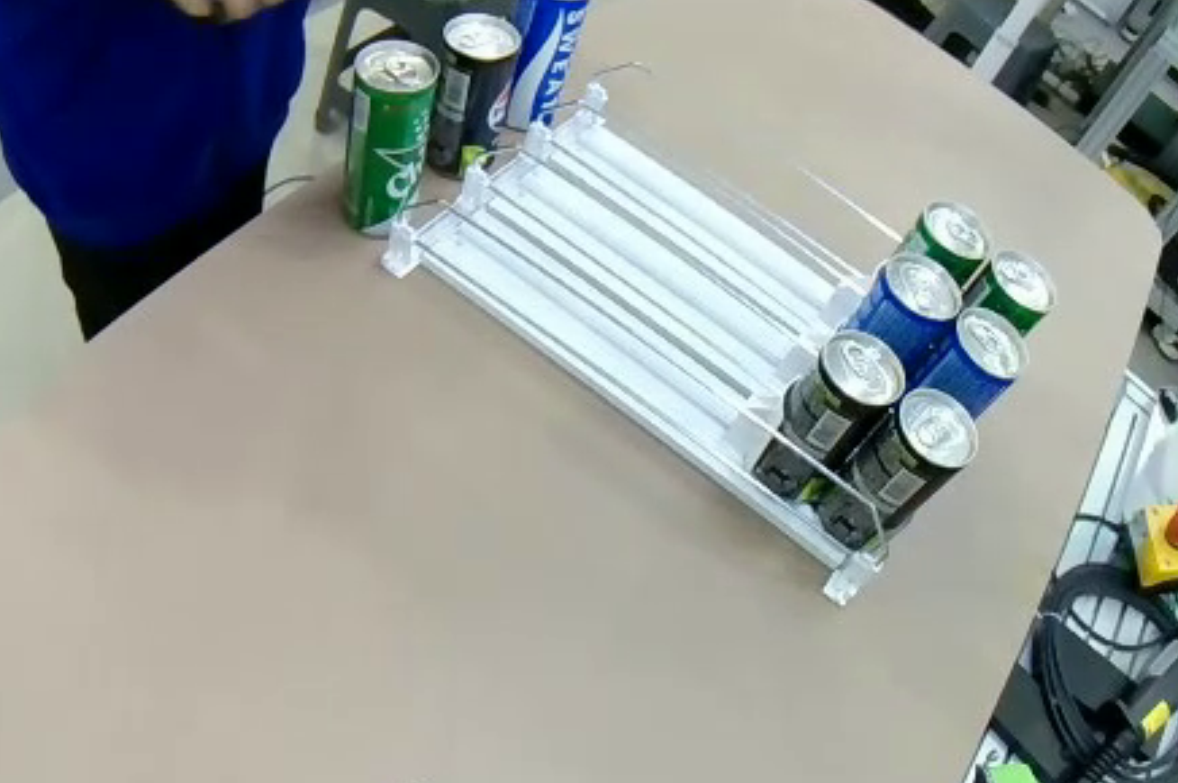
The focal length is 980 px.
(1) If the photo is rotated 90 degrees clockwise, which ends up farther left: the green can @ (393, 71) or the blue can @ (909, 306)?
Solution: the blue can
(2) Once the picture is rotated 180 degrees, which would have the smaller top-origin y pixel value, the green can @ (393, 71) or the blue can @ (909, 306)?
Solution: the blue can
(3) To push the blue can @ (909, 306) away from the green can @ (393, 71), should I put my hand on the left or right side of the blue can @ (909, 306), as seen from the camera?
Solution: left
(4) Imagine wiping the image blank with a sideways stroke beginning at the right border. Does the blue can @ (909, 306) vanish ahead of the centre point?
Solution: yes
